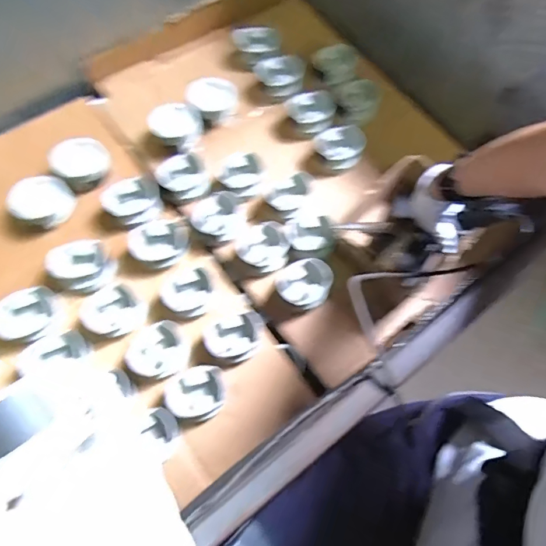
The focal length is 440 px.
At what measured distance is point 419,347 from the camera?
351 millimetres

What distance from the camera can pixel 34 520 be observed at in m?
0.266

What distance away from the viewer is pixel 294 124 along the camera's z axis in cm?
80.1

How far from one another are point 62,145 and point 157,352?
370mm

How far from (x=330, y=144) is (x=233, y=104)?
196 millimetres

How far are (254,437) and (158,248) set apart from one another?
32.5 centimetres

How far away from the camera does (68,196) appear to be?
28.77 inches

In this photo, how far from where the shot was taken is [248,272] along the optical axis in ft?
2.382

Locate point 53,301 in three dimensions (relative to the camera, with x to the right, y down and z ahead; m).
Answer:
(-0.328, 0.043, 0.660)

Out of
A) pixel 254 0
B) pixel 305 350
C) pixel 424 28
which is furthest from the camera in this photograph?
pixel 254 0

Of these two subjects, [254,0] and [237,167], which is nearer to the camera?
[237,167]

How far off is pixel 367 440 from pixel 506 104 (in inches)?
24.70

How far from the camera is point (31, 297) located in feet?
2.127

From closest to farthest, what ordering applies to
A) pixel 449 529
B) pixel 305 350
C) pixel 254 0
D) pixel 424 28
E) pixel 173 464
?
pixel 449 529
pixel 173 464
pixel 305 350
pixel 424 28
pixel 254 0

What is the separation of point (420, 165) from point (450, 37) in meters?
0.241

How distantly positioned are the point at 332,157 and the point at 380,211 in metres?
0.126

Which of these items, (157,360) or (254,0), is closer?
(157,360)

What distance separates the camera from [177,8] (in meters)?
0.815

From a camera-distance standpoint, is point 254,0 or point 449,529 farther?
point 254,0

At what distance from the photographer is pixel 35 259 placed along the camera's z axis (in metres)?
0.724

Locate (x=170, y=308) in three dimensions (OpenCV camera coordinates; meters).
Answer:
(-0.155, 0.054, 0.667)

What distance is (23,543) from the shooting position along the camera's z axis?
0.256 metres

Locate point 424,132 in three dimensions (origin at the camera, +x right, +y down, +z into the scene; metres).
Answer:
(0.272, -0.252, 0.789)
